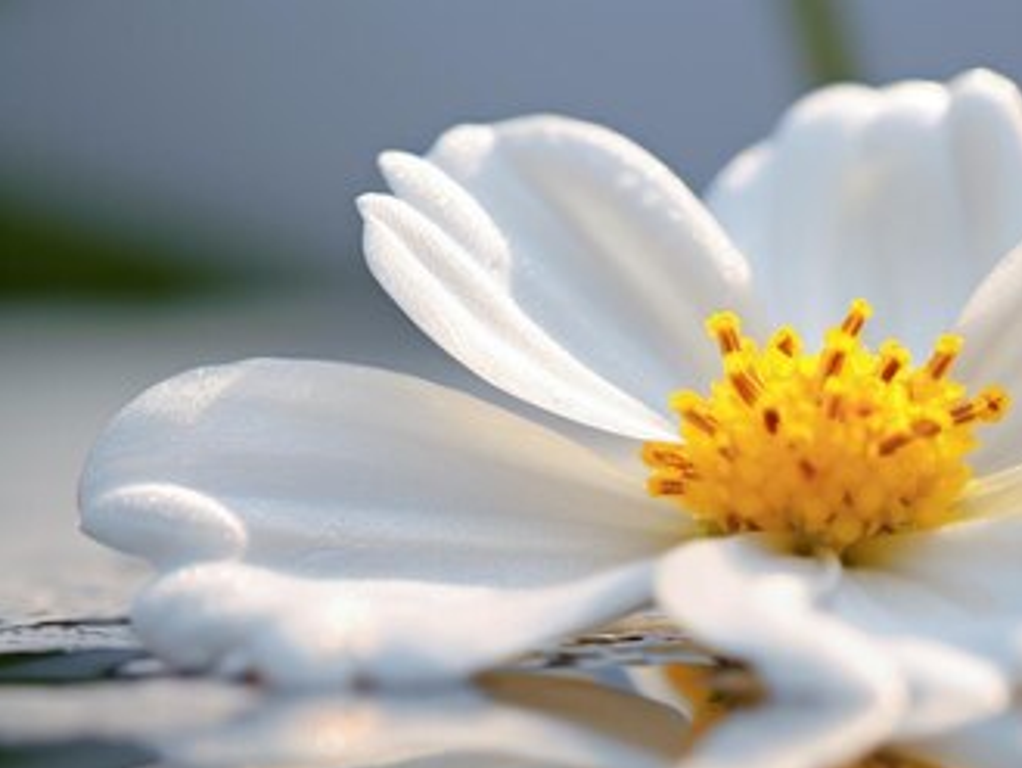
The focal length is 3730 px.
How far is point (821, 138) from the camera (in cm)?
21.8
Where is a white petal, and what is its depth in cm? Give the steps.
Pixel: (358, 480)
Edges: (91, 455), (688, 523)
Size in the image = sqrt((688 - 91)^2 + (523 - 455)^2) = 601 px
Physical size: about 2.9 cm
Distance = focal length * physical size / size in the image = 3730 * 2.9 / 601 = 18.0 cm
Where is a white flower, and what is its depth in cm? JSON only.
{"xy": [809, 436], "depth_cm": 17.8}
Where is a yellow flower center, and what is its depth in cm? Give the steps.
Pixel: (824, 436)
Edges: (644, 455), (1001, 415)
Size in the image = sqrt((1001 - 644)^2 + (455 - 415)^2) = 359 px
Physical size: about 1.7 cm
Distance = focal length * physical size / size in the image = 3730 * 1.7 / 359 = 17.7 cm
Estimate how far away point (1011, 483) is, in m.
0.186
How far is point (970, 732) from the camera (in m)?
0.159
